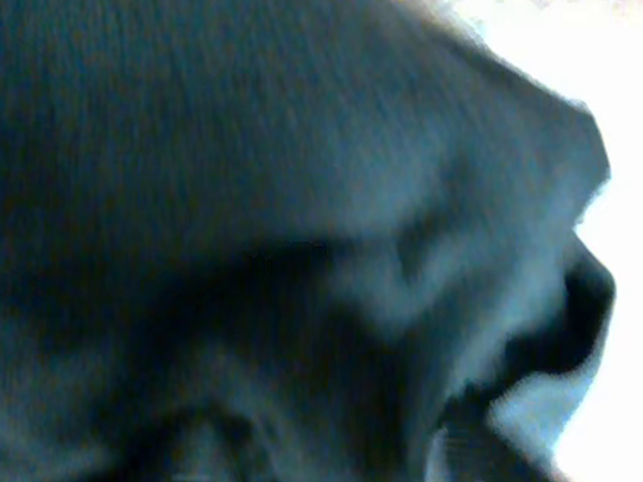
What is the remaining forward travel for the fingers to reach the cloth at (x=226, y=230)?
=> 1.0 cm
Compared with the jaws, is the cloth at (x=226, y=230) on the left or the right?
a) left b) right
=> a
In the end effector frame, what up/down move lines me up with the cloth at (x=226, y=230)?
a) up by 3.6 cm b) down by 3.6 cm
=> a
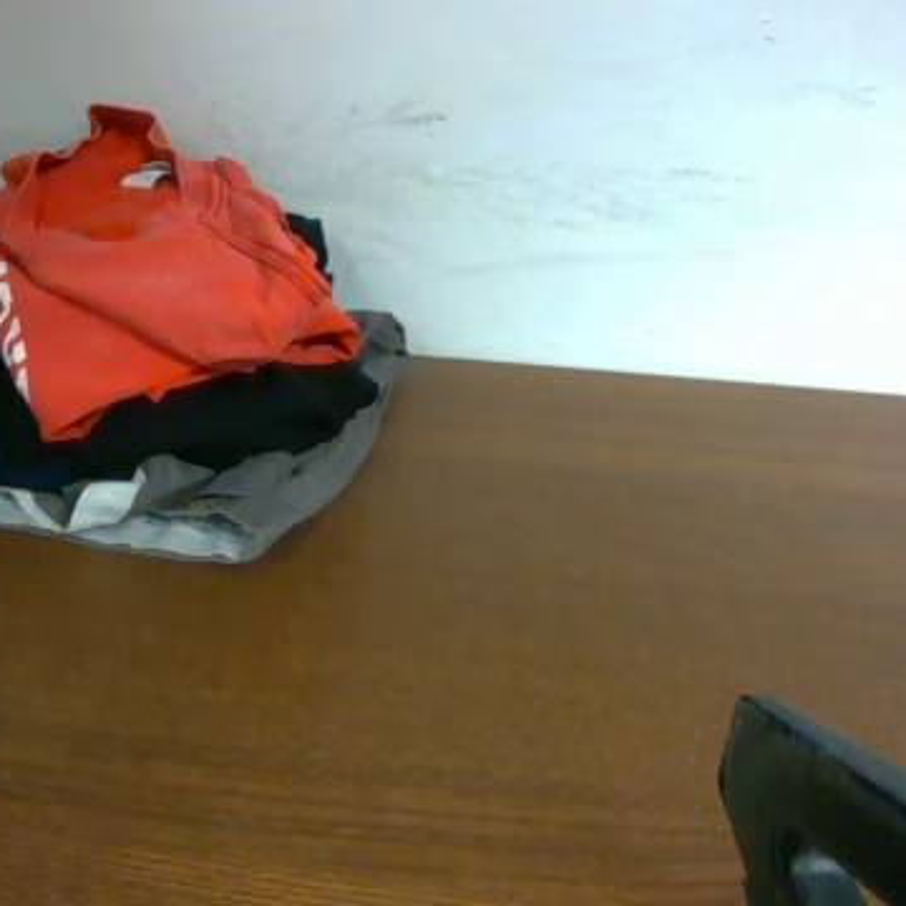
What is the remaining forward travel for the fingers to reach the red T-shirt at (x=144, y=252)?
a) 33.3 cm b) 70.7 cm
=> a
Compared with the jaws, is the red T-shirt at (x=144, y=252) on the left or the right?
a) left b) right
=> a
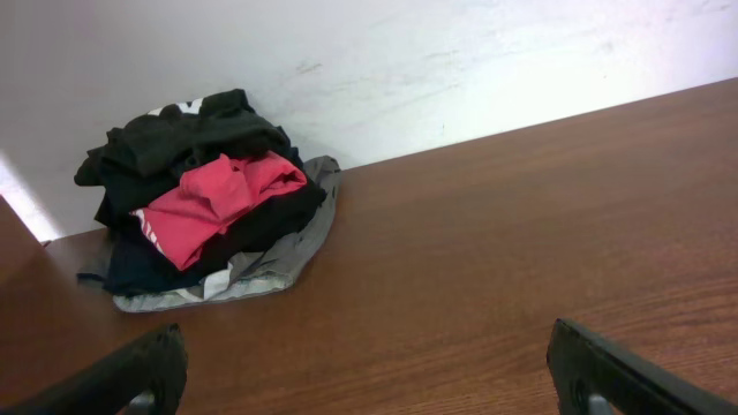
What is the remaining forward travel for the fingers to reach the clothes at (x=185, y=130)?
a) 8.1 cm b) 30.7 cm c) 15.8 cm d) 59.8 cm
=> b
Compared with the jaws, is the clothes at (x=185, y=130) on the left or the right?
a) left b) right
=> a
